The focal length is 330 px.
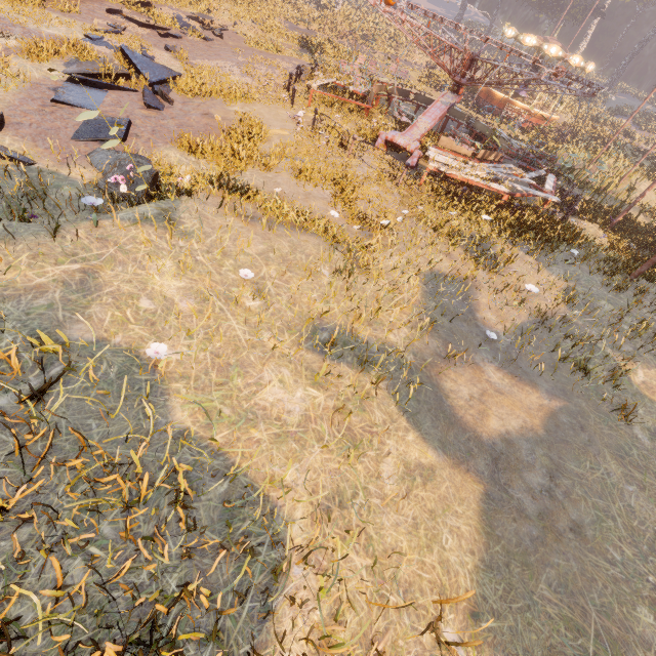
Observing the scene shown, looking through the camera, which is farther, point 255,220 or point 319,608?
point 255,220

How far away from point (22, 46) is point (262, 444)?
50.4ft

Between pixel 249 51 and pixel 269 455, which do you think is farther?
pixel 249 51

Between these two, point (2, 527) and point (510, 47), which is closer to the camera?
point (2, 527)

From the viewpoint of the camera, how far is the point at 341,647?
98.8 inches

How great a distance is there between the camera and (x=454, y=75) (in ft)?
44.9

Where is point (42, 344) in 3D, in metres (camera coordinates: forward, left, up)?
(3.38, 2.94, -0.17)

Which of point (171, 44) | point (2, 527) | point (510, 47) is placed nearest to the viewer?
point (2, 527)

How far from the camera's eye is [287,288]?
205 inches

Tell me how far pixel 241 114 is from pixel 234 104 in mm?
445

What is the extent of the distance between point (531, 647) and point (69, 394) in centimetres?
491

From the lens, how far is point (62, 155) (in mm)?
7258

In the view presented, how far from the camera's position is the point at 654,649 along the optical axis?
3283 millimetres

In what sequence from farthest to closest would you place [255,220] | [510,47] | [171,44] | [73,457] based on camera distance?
[171,44] > [510,47] > [255,220] > [73,457]

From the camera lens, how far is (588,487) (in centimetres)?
456

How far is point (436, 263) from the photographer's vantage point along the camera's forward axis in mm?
7328

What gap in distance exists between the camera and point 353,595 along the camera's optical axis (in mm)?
2844

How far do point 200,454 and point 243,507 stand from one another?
2.14ft

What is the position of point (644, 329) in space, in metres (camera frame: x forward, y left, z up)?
(7.46, -7.19, -0.03)

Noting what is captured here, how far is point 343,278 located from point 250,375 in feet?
9.05

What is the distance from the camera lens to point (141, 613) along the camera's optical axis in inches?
93.6

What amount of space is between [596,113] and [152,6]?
4738 cm

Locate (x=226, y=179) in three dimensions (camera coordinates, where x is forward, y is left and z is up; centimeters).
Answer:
(762, 237, 344)
